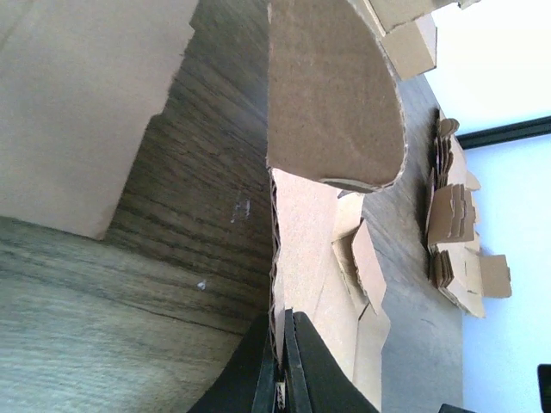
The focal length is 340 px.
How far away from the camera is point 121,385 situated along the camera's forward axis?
0.523 feet

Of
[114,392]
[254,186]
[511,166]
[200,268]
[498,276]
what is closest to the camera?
[114,392]

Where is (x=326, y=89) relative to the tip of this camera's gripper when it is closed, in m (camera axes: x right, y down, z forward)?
(0.009, -0.059, -0.026)

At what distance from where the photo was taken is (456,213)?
1.548 feet

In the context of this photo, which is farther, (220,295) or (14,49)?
(220,295)

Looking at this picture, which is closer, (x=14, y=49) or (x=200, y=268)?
(x=14, y=49)

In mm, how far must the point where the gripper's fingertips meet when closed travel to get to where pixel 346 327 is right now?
238

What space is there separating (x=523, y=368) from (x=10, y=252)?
31.19 inches

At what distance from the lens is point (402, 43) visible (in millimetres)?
474

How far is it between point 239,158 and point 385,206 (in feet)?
0.823

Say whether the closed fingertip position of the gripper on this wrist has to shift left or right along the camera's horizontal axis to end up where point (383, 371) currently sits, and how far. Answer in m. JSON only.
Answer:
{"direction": "right", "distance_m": 0.117}

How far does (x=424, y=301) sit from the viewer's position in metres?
0.502

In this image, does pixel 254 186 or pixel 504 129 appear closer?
pixel 254 186

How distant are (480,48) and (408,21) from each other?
412 millimetres

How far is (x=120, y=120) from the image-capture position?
14.4cm

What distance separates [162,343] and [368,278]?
0.749ft

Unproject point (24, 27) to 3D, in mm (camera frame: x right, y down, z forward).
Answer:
(-108, -78, 142)

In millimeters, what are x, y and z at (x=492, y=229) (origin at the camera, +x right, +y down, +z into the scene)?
(474, 44, 744)

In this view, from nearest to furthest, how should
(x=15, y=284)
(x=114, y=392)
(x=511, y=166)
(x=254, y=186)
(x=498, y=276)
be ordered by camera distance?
(x=15, y=284)
(x=114, y=392)
(x=254, y=186)
(x=498, y=276)
(x=511, y=166)

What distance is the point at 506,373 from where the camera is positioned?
0.630 meters

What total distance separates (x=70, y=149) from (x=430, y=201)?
19.02 inches

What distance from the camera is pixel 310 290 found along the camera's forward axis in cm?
26.7

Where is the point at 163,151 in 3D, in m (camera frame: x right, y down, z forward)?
(-0.066, -0.033, 0.191)

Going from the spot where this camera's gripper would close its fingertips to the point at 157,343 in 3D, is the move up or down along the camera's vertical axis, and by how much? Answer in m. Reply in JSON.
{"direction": "down", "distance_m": 0.036}

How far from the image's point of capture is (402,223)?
0.465 m

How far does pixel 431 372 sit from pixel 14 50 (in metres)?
0.578

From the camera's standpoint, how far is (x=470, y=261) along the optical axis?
0.688m
